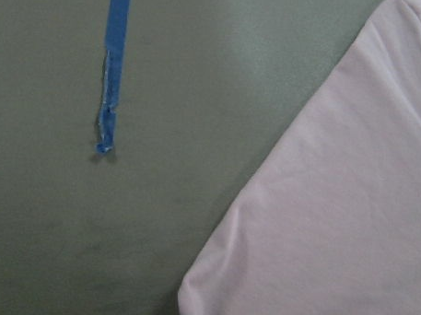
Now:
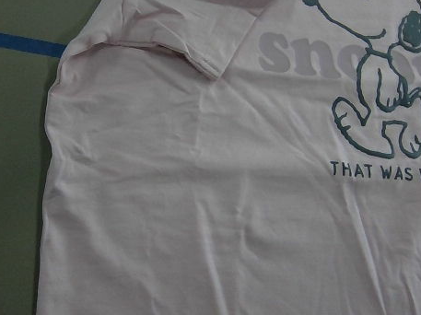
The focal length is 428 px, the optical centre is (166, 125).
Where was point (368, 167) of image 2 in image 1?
out of view
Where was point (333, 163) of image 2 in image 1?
out of view
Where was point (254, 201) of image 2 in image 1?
out of view
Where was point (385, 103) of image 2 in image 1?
out of view
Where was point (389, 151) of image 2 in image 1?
out of view
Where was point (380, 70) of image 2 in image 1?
out of view
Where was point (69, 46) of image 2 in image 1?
out of view
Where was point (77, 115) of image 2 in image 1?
out of view
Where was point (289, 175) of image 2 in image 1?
out of view
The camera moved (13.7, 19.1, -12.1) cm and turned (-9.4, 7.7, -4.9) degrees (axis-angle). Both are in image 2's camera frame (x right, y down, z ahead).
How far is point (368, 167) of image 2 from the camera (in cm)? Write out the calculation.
Match in image 1: out of view, so can't triangulate
Depth by eye ≈ 31.9 cm
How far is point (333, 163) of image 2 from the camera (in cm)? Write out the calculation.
Match in image 1: out of view, so can't triangulate
Depth by eye ≈ 31.3 cm
